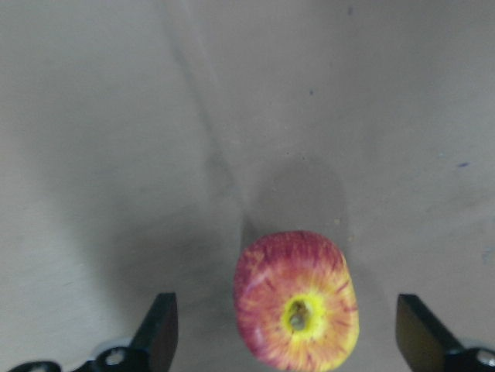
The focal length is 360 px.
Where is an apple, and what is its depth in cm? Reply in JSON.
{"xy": [296, 305], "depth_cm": 18.3}
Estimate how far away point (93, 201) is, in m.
0.23
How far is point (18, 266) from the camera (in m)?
0.23
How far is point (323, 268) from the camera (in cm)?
18.3
